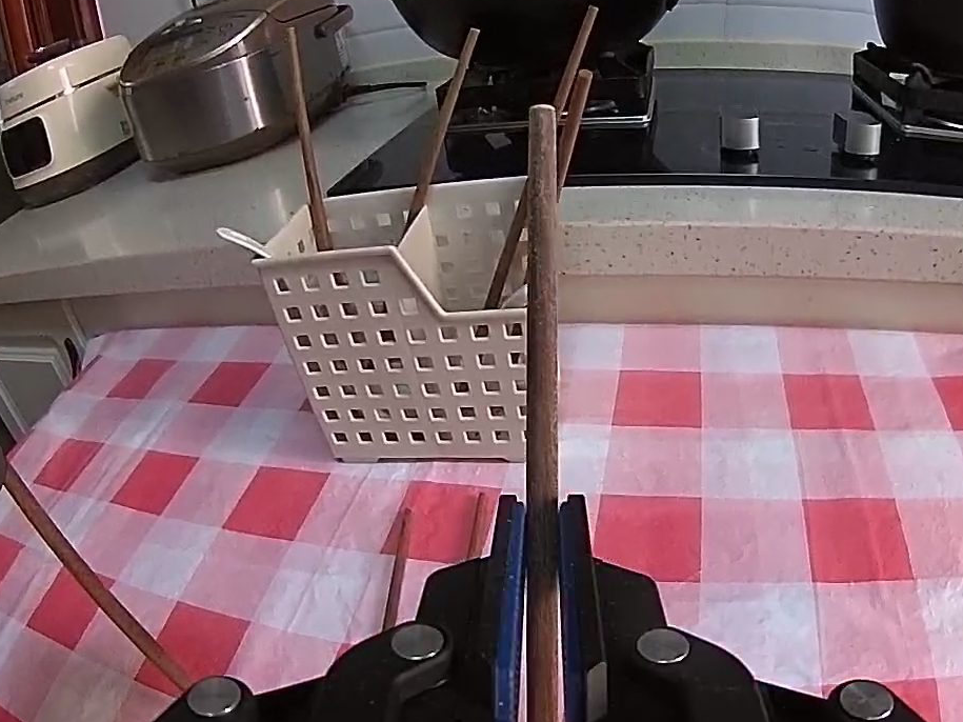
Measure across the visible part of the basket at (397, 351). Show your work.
Physical size ≈ 16.4 cm
Opposite edges: (388, 190), (392, 460)
Apparent size = √((392 - 388)² + (460 - 190)²) = 270 px
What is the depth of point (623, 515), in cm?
34.2
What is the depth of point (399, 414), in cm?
36.6
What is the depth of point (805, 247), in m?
0.403
